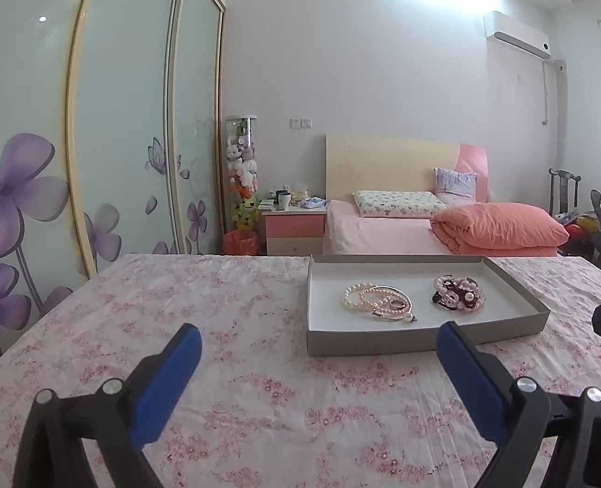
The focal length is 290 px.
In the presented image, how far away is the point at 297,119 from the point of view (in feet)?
7.147

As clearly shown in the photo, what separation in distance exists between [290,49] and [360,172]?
48.01 inches

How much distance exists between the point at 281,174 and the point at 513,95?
2.458 metres

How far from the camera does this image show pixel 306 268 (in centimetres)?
50.4

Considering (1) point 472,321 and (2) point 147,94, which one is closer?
(1) point 472,321

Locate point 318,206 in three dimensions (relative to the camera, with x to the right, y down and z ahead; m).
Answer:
(0.133, -0.280, 2.136)

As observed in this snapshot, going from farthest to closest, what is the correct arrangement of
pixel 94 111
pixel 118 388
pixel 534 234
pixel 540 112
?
pixel 540 112 > pixel 534 234 > pixel 94 111 > pixel 118 388

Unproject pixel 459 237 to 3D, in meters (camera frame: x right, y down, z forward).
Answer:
(0.803, -0.037, 1.287)

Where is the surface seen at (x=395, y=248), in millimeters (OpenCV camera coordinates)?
(476, 23, 1387)

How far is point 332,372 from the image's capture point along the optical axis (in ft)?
0.874

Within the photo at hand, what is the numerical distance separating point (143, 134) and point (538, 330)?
1.552 m

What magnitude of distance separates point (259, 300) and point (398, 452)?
27.7 centimetres

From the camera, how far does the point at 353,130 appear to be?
2.191m

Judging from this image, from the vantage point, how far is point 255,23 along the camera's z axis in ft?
6.199

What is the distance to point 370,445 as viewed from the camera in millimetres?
180

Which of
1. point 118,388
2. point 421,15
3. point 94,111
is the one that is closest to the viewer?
point 118,388

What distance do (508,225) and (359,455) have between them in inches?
53.83

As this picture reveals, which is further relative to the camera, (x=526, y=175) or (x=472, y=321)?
(x=526, y=175)

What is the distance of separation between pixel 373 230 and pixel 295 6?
203.8 cm

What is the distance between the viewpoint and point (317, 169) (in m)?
2.309

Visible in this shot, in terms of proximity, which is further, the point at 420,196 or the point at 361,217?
the point at 420,196

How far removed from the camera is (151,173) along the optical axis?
128.4 cm

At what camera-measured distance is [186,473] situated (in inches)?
5.97
